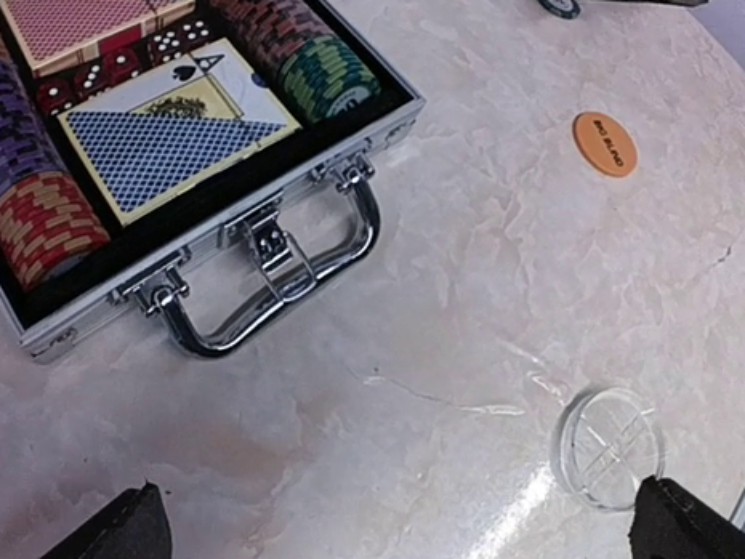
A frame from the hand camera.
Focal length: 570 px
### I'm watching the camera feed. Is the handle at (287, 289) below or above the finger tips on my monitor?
In the photo, the handle at (287, 289) is above the finger tips.

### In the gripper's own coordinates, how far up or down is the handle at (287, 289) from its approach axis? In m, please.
Move the gripper 0.028 m down.

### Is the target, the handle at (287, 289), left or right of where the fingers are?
That's left.

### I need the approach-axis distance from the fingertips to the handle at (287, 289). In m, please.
Around 0.131 m forward.

